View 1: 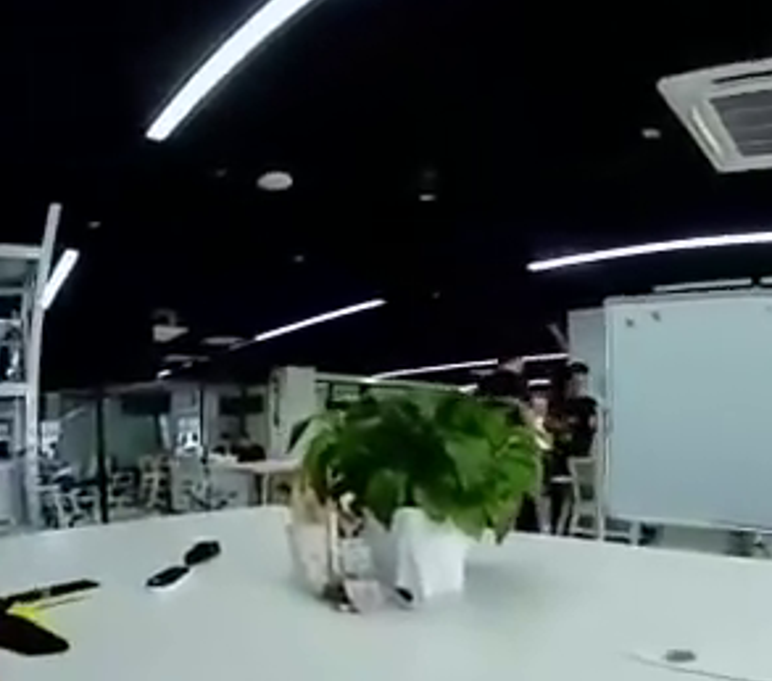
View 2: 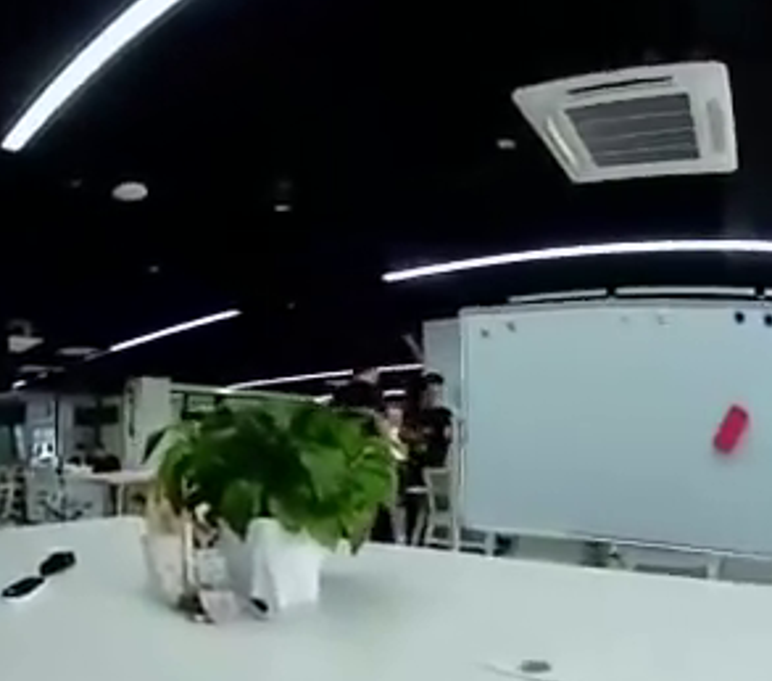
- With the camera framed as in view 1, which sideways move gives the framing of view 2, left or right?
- right
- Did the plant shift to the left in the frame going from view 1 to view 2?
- yes
